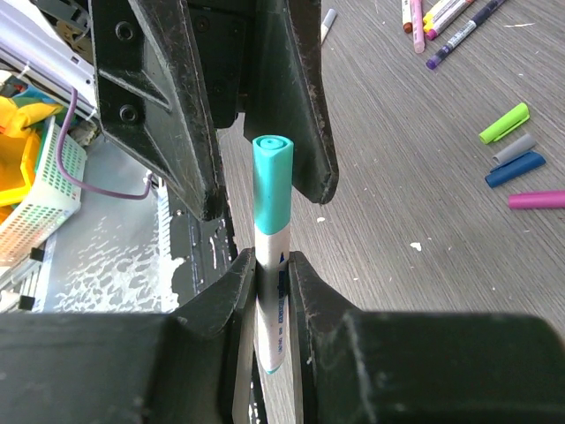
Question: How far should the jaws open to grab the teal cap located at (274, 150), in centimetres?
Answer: 1.2 cm

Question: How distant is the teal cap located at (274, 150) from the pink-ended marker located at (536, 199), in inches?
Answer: 10.0 in

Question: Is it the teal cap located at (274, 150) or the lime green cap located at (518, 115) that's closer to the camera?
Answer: The teal cap

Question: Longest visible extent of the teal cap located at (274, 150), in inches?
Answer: 1.2 in

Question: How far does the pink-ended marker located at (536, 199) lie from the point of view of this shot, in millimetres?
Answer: 259 mm

